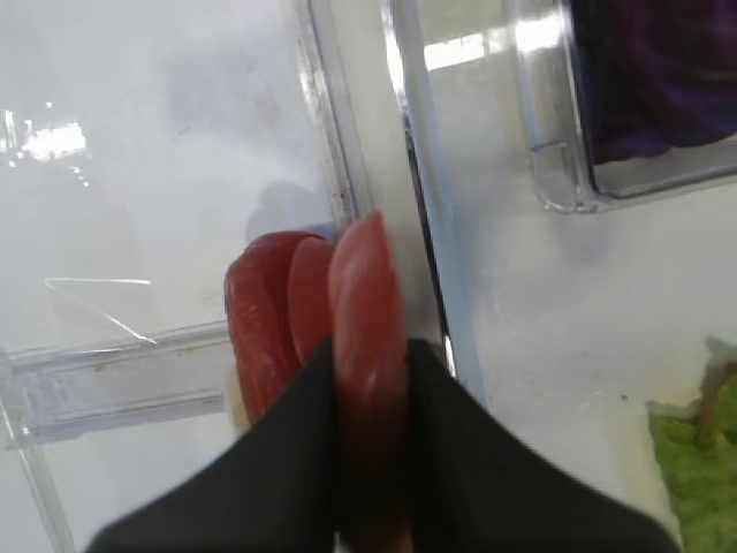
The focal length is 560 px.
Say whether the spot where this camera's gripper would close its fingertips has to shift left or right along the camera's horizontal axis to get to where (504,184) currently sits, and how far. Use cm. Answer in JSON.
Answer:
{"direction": "right", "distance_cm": 4.7}

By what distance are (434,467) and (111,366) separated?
8.08 inches

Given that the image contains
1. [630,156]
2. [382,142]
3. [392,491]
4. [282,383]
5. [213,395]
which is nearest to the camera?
[392,491]

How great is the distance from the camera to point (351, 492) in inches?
3.87

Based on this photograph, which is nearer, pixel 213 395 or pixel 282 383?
pixel 282 383

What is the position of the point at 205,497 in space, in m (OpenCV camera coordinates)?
(-0.018, 0.028, 0.063)

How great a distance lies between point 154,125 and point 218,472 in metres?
0.176

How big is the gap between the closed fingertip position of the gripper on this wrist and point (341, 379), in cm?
2.4

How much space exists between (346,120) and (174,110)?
0.065m

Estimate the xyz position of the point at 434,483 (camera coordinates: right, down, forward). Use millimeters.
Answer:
(8, 30, 74)

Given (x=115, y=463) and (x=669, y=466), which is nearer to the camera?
(x=669, y=466)

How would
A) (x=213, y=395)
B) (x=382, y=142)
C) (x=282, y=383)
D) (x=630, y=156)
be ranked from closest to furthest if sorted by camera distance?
(x=282, y=383) < (x=630, y=156) < (x=382, y=142) < (x=213, y=395)

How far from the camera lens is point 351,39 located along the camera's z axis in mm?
199

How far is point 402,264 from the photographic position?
0.215 meters

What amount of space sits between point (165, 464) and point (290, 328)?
13.1 cm

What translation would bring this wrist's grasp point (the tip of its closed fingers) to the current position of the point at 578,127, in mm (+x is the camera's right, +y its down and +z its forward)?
(55, -61, 31)

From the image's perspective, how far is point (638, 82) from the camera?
6.93 inches

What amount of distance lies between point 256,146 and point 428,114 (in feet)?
0.216

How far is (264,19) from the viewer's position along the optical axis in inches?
7.96

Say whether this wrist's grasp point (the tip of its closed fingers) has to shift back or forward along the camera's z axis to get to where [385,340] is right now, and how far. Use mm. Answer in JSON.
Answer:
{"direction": "back", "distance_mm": 22}

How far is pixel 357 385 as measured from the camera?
0.096 m

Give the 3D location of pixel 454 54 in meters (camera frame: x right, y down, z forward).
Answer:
(0.029, -0.067, 0.195)

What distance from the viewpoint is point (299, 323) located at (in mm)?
159

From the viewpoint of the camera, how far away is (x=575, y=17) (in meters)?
0.169

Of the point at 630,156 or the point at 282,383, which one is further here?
the point at 630,156

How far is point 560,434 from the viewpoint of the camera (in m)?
0.222

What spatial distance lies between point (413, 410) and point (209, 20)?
16.8cm
